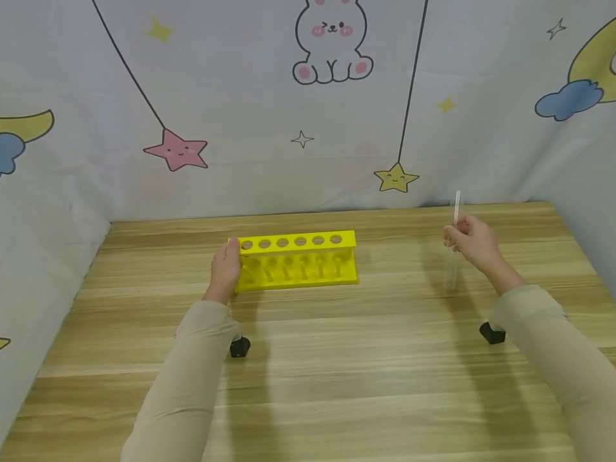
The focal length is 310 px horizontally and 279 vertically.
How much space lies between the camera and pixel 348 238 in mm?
557

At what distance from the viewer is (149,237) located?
27.67 inches

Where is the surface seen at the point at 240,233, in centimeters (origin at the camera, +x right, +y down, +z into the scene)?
(-14.4, 0.6, 69.1)

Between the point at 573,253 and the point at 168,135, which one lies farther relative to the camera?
the point at 573,253

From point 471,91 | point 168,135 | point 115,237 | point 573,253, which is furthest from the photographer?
point 115,237

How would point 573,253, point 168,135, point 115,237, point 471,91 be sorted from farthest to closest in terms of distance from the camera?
point 115,237 > point 573,253 > point 168,135 > point 471,91

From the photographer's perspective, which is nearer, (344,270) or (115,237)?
(344,270)

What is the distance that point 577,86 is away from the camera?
46.1 cm

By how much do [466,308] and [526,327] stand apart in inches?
7.43

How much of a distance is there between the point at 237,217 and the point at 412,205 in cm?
40.1

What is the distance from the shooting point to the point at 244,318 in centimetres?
57.4

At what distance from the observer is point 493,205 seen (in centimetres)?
69.1

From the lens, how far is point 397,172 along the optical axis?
61.9 centimetres

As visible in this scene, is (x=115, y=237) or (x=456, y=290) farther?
(x=115, y=237)

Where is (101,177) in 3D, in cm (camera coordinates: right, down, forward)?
(-39.9, -11.4, 64.0)

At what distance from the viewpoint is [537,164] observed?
1.947 ft

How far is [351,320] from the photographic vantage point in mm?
556

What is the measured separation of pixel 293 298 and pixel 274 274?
6.1 centimetres

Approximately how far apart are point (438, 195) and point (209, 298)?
513 mm

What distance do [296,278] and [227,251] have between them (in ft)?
0.450

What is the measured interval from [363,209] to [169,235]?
0.434 m

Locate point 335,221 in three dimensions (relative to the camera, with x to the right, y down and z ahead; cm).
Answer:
(6.1, -2.2, 69.2)

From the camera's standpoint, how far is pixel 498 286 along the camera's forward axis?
16.68 inches
